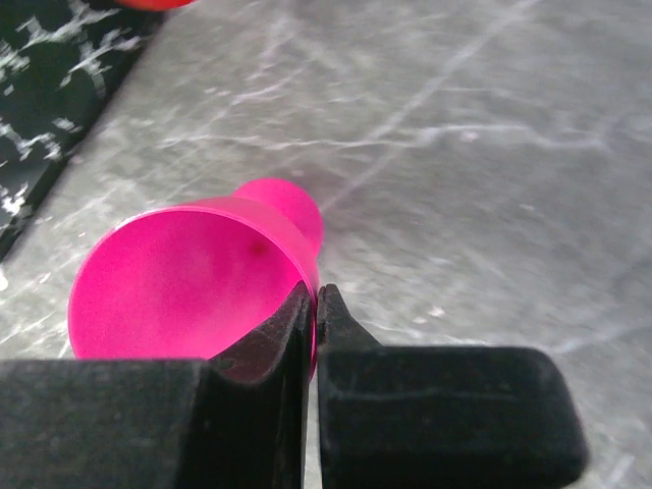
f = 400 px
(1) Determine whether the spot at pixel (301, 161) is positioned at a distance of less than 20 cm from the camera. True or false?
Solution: False
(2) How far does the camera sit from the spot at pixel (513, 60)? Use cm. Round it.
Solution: 31 cm
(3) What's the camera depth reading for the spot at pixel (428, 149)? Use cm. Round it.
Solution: 32 cm
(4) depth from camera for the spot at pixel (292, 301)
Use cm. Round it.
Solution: 12 cm
